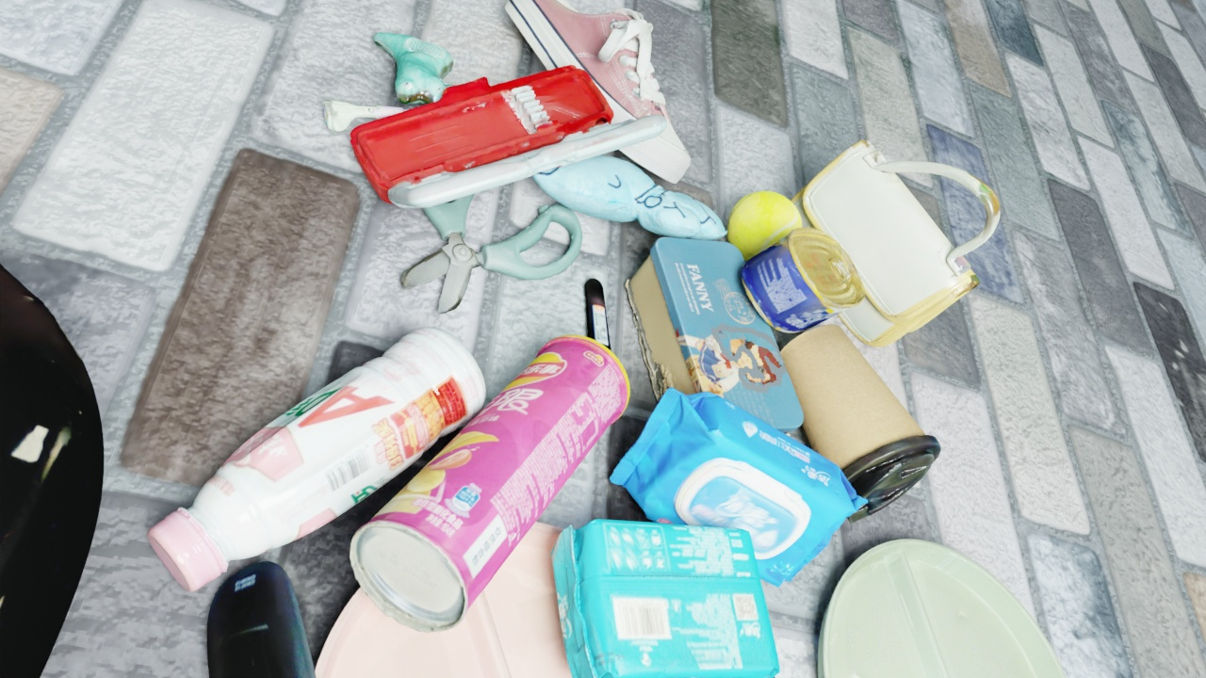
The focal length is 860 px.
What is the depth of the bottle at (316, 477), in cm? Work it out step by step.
Edge pixels: (163, 562), (474, 356)
Real size across the line of sight ≈ 21.4 cm
Size in the image = sqrt((474 - 163)^2 + (562 - 356)^2) = 373 px
Distance = focal length * real size / size in the image = 860 * 21.4 / 373 = 49.3 cm
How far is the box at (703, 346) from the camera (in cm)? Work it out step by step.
Edge pixels: (703, 239), (775, 428)
Real size across the line of sight ≈ 15.6 cm
Size in the image = sqrt((775 - 703)^2 + (428 - 239)^2) = 202 px
Distance = focal length * real size / size in the image = 860 * 15.6 / 202 = 66.4 cm
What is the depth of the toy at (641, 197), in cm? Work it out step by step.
Edge pixels: (533, 176), (726, 229)
Real size across the line of sight ≈ 16.4 cm
Size in the image = sqrt((726 - 533)^2 + (229 - 176)^2) = 200 px
Distance = focal length * real size / size in the image = 860 * 16.4 / 200 = 70.5 cm
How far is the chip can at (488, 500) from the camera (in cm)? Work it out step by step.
Edge pixels: (377, 606), (621, 364)
Real size across the line of sight ≈ 20.3 cm
Size in the image = sqrt((621 - 377)^2 + (606 - 364)^2) = 344 px
Distance = focal length * real size / size in the image = 860 * 20.3 / 344 = 50.8 cm
